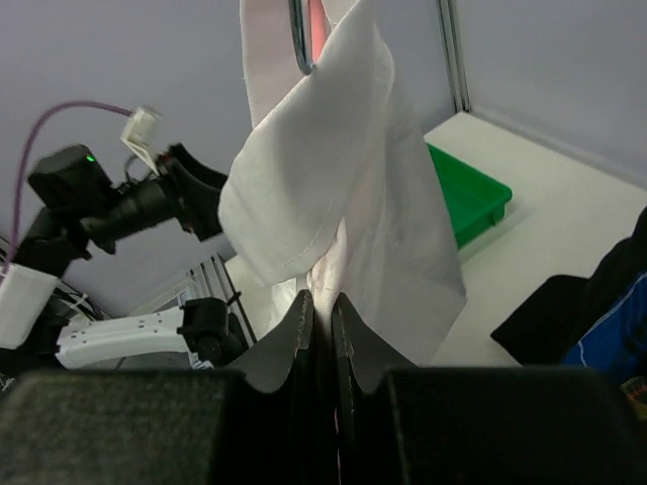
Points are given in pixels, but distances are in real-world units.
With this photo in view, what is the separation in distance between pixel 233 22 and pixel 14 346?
62.7cm

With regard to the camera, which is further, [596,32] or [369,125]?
[596,32]

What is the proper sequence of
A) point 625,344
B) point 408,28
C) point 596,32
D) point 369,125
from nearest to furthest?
point 369,125 < point 625,344 < point 596,32 < point 408,28

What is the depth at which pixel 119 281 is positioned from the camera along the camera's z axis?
0.91 metres

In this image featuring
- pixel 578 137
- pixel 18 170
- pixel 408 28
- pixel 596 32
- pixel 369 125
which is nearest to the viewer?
pixel 369 125

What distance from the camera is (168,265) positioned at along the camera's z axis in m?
0.94

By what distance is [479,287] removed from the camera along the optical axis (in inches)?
25.97

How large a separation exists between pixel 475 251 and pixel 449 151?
0.31 meters

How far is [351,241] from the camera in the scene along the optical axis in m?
0.14

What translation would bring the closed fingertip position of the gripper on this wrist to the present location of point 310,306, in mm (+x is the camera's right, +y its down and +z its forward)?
(-4, 0, -22)

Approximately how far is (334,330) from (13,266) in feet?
1.77

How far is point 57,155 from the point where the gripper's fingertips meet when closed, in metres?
0.43

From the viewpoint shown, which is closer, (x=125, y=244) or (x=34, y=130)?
(x=34, y=130)

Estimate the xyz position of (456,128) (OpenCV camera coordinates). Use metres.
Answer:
(0.317, -0.291, 0.971)

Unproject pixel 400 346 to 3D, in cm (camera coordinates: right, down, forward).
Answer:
(3.5, 4.7, 18.7)

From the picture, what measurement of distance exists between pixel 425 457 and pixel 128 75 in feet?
2.65

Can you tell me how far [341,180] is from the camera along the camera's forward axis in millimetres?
129

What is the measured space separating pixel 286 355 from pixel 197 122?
78.2 centimetres

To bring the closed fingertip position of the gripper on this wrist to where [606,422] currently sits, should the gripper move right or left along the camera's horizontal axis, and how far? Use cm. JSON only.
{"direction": "right", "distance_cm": 2.4}

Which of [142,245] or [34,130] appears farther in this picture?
[142,245]

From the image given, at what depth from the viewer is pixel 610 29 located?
1.958 ft

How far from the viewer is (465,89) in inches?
38.70

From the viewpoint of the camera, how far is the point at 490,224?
2.383 ft

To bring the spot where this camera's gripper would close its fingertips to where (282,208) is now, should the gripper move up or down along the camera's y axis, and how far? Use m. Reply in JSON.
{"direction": "up", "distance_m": 0.031}

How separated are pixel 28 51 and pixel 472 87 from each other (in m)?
0.90

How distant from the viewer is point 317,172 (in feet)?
0.41

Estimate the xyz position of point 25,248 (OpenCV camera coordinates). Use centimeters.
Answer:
(-36.4, 0.1, 47.2)
